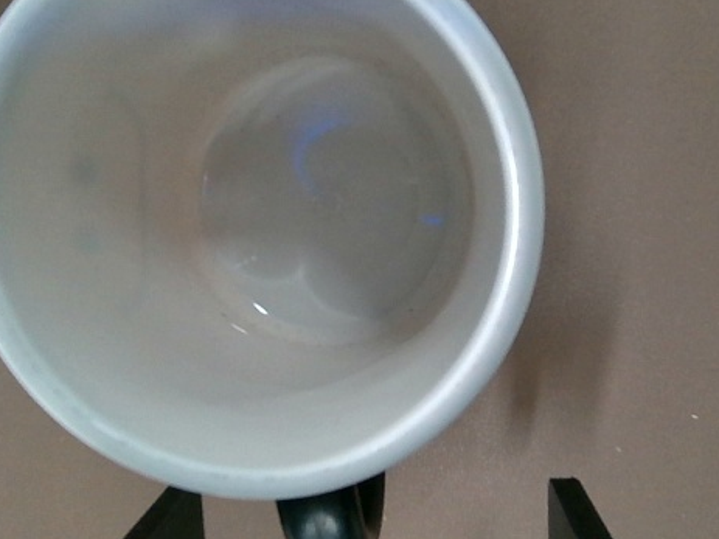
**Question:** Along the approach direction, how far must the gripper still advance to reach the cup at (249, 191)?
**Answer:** 2.5 cm

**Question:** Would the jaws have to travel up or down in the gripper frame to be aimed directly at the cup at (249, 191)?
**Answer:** Up

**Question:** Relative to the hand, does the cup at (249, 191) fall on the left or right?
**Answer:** Left

